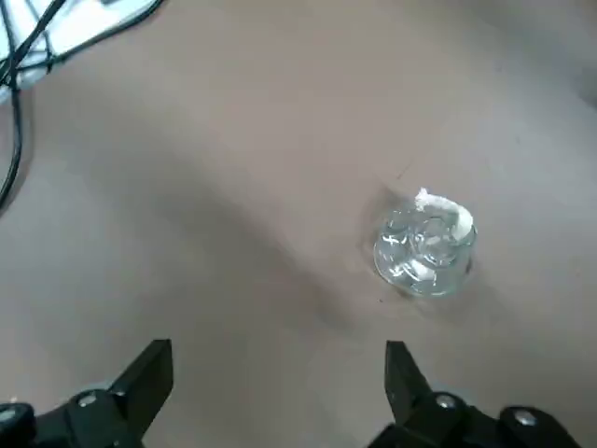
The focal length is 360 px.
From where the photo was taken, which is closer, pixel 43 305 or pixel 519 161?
pixel 43 305

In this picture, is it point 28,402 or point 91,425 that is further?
point 28,402

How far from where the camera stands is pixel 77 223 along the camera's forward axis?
0.289m

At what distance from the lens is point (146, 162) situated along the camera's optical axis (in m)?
0.311

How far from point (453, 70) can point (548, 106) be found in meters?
0.117

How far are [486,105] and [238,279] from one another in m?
0.319

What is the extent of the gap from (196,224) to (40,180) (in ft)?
0.428

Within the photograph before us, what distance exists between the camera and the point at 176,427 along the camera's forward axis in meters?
0.264

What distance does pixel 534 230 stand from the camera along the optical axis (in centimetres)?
35.7

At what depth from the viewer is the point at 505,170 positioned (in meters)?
0.369

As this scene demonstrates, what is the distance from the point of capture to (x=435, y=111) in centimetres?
37.3

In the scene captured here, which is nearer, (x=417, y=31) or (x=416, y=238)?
(x=416, y=238)

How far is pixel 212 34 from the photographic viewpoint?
0.355 metres

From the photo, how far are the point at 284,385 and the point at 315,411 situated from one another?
0.105 feet

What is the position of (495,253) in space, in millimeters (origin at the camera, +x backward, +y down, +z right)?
(-343, 23, 187)

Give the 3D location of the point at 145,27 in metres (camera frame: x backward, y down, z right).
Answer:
(-0.344, -0.194, -0.149)

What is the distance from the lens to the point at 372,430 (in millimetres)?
285
